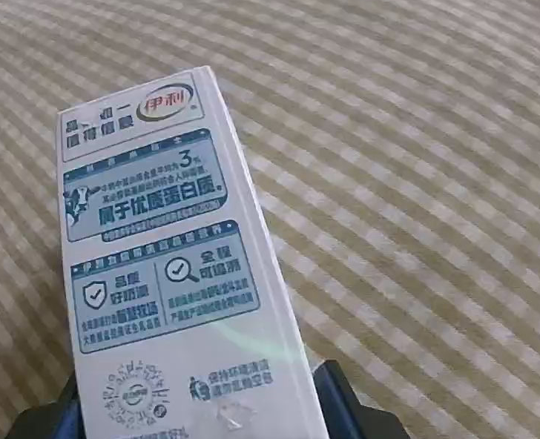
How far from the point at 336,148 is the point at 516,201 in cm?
6.5

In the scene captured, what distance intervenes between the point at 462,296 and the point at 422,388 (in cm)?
3.0

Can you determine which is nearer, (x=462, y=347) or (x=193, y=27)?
(x=462, y=347)

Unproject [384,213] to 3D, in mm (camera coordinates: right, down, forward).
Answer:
(37, -2, 142)

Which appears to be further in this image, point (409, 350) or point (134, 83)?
point (134, 83)

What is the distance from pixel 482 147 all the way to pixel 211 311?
4.32 inches

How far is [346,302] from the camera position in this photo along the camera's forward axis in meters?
0.13

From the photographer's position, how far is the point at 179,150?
0.12 meters

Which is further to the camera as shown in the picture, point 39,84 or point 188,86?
point 39,84

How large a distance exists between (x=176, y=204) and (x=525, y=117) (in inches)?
5.09

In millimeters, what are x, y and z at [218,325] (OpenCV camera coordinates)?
(-11, 23, 95)

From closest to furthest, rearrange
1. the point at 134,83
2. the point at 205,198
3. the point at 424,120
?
the point at 205,198, the point at 424,120, the point at 134,83

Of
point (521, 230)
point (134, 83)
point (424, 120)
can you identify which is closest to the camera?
point (521, 230)

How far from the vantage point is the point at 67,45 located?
220 mm

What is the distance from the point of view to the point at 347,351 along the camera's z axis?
4.95 inches

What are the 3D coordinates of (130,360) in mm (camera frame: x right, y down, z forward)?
(-30, 30, 92)

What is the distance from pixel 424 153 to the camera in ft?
0.49

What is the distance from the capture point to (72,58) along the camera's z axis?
0.21 metres

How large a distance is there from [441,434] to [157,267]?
0.291 feet

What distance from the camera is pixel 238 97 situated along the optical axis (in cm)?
17.5

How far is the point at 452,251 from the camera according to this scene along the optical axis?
132 mm

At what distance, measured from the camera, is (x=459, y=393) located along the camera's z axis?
0.11 meters

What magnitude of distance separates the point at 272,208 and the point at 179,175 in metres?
0.05
